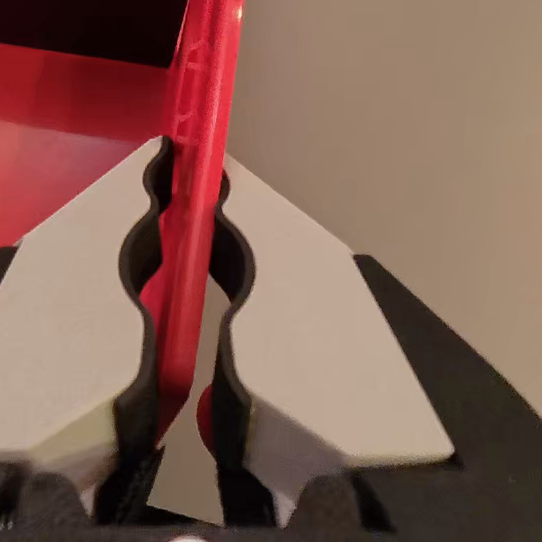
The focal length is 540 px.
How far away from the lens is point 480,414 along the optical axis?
7.7 cm

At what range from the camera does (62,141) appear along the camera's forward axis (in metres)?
0.200

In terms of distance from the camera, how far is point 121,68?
213 millimetres

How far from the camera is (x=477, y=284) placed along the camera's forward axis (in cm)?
23.7

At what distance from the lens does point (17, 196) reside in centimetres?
19.1

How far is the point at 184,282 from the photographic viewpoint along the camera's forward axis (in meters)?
0.108

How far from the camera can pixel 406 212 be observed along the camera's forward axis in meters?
0.238
